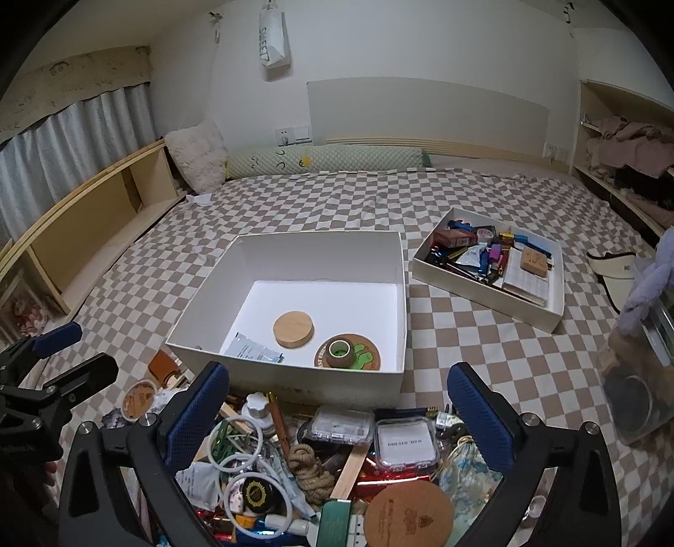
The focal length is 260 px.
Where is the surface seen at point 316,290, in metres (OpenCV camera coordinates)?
(-0.043, 0.002, 0.500)

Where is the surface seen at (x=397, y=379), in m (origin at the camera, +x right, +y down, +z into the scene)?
(0.058, 0.089, 0.244)

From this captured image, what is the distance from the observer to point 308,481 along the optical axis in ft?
0.72

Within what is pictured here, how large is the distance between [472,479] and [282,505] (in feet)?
0.67

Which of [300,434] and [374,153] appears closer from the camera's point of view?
[300,434]

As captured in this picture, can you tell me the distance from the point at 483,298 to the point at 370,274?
0.22 m

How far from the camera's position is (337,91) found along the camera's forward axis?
880 mm

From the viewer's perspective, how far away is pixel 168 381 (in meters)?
0.34

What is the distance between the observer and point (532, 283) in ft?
1.37

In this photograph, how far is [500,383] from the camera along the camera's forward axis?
31.5 centimetres

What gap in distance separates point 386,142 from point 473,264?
0.81 meters

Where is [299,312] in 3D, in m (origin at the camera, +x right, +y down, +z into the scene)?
(-0.068, 0.038, 0.441)

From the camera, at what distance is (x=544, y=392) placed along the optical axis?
281 mm

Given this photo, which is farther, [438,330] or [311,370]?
[438,330]

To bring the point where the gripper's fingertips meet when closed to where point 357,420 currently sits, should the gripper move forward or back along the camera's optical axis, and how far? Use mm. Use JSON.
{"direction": "forward", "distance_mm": 148}

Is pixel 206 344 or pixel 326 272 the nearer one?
pixel 206 344

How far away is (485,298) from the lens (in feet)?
1.37

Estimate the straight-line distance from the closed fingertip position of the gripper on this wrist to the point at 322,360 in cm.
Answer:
25.8

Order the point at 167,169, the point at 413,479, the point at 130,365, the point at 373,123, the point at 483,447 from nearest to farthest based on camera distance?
the point at 483,447 < the point at 413,479 < the point at 130,365 < the point at 167,169 < the point at 373,123

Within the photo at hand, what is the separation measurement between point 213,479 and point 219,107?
1391 millimetres

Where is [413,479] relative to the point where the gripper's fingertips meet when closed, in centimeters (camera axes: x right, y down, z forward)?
(7.9, 16.7, 8.8)

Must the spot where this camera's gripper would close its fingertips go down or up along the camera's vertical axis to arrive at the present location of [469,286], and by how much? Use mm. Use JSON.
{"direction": "up", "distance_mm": 42}

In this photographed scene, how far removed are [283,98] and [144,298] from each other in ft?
3.26

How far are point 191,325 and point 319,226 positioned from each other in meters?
0.43

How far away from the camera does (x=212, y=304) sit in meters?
0.40

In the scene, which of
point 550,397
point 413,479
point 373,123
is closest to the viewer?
point 413,479

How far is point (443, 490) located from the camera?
0.20m
